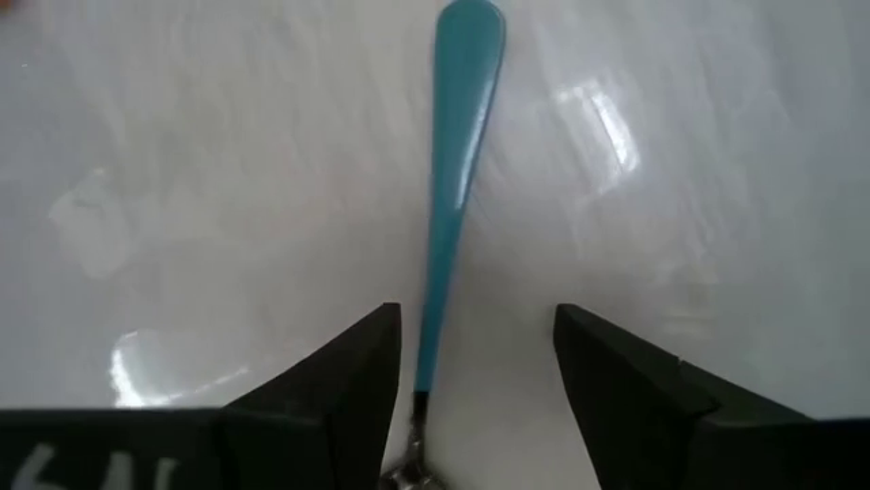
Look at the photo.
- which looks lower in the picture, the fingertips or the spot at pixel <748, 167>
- the fingertips
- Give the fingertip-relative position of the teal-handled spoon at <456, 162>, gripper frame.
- left by 0.7 cm / up by 3.6 cm / forward by 1.9 cm
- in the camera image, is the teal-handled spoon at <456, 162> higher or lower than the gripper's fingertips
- higher
